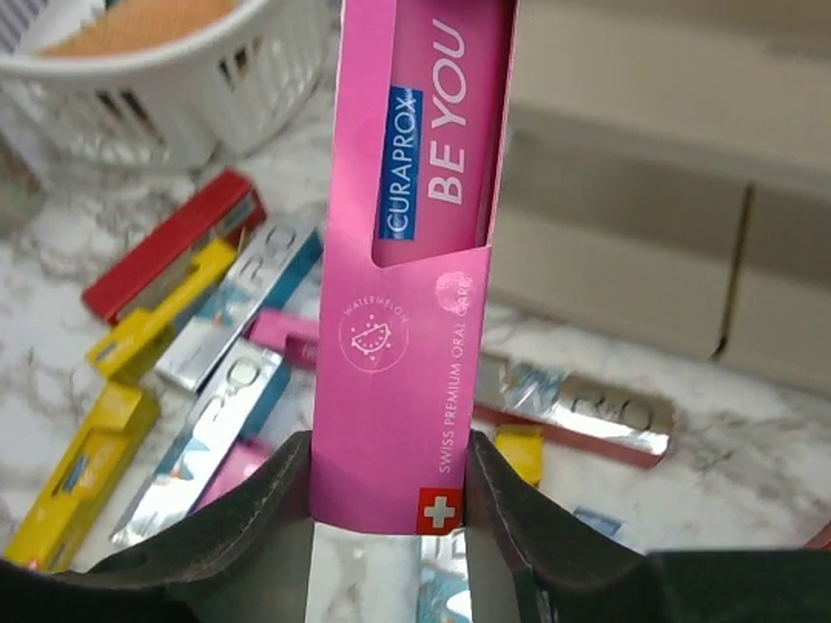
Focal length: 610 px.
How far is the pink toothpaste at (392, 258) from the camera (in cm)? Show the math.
Real size ≈ 3.5 cm
Opposite edges: (325, 252), (490, 267)
Apparent size = √((490 − 325)² + (267 − 252)²) = 166 px
Depth = focal length × real size ÷ apparent size = 610 × 3.5 ÷ 166 = 12.9 cm
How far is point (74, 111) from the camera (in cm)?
57.0
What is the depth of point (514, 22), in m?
0.13
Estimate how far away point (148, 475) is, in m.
0.52
